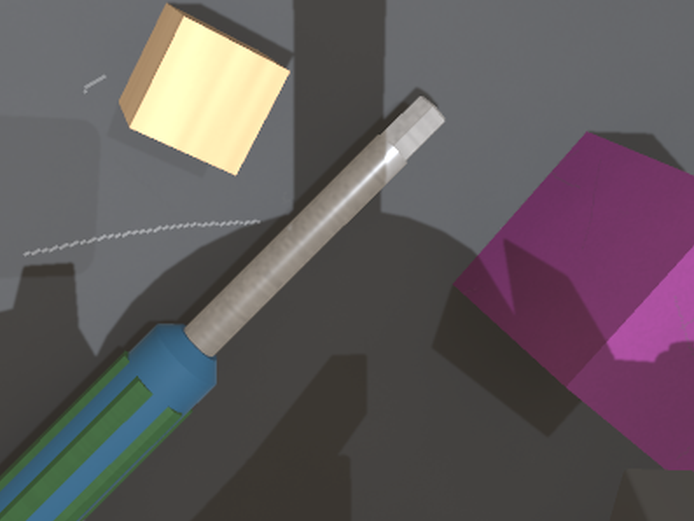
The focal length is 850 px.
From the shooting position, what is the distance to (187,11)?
13.6 cm

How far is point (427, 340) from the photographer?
178 millimetres

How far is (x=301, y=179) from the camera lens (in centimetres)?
15.4

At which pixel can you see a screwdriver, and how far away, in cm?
(145, 395), 14.3 cm

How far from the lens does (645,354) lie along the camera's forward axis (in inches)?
5.61

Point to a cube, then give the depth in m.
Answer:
[201, 90], 0.124 m

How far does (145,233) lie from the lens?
5.84 inches

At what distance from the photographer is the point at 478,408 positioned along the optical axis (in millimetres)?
189

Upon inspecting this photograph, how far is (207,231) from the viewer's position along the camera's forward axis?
5.99 inches
